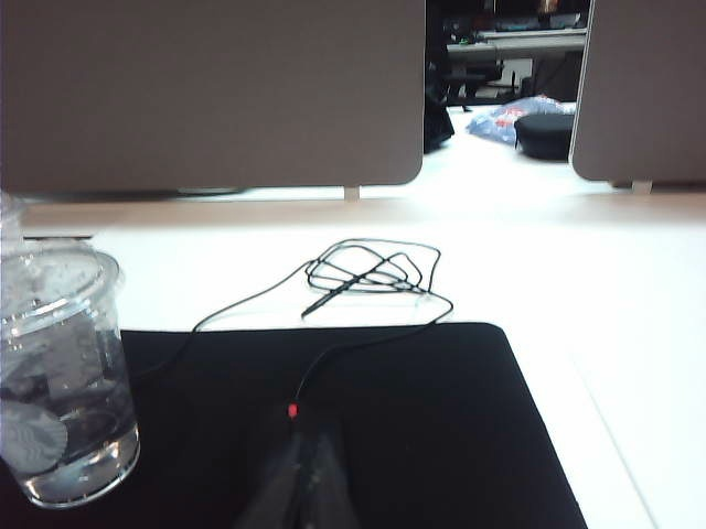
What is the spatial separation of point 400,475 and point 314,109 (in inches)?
19.59

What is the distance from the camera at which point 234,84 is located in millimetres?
646

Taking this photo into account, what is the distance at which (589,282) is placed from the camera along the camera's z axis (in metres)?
0.477

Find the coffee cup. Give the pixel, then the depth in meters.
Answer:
[61,376], 0.246 meters

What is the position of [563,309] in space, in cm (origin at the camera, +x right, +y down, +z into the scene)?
(17.7, 4.0, 43.7)

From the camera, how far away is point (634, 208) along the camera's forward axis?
64.2 centimetres

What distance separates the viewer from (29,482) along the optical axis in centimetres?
26.3

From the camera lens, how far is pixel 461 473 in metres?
0.282

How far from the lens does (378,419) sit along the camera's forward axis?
0.322 metres

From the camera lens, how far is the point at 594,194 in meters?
0.696

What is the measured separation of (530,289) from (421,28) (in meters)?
0.340

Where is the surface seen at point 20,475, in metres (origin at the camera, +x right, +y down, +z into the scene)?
(-0.178, 0.111, 0.262)

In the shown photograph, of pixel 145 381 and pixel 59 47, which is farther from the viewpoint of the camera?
pixel 59 47

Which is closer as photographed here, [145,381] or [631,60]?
[145,381]

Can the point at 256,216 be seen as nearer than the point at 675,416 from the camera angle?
No

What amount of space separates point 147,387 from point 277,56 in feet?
1.439

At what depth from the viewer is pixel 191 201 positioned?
2.447 feet

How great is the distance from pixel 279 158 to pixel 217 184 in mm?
102
